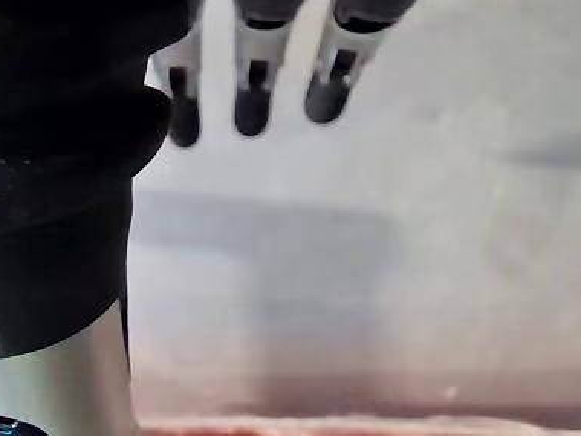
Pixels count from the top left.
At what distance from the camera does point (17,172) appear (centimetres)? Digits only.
4.7
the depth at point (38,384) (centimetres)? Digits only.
6.4
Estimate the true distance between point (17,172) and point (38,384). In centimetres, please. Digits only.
3.4
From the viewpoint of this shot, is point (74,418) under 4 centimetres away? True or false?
false
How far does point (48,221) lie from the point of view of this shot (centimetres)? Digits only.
5.3
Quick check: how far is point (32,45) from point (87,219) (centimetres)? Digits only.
2.3
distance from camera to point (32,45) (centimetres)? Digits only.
4.2
